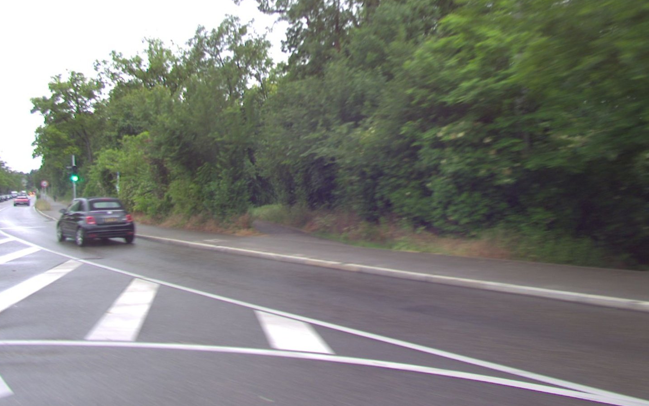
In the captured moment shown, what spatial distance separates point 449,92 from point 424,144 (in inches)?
72.8

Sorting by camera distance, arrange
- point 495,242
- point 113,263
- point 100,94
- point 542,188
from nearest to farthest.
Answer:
1. point 113,263
2. point 495,242
3. point 542,188
4. point 100,94

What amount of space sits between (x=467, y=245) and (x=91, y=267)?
8.71m

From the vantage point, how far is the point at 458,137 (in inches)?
441

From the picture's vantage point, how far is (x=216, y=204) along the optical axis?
17503mm

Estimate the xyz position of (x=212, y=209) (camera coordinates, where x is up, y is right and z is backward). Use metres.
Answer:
(-0.26, -4.55, -18.10)

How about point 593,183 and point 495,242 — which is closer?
point 495,242

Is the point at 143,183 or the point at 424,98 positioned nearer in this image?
the point at 424,98

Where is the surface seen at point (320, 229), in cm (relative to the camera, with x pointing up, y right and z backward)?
(-101, -18, -1780)

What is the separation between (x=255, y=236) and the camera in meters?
15.7

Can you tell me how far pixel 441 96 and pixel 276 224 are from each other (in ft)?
45.0

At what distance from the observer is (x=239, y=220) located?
16.7 m

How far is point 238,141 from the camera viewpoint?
16.2 m

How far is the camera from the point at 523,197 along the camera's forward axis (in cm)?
1218

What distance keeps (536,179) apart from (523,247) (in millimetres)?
2060

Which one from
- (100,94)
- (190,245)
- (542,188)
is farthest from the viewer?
(100,94)

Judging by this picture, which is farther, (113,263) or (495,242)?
(495,242)

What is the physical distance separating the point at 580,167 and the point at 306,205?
13.4 m

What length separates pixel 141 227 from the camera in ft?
44.1

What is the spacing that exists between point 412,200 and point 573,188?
4.16 m

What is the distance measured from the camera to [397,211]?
1350 centimetres

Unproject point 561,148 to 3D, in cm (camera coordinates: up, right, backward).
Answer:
(138, 622, -1181)

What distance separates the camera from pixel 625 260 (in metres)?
11.4
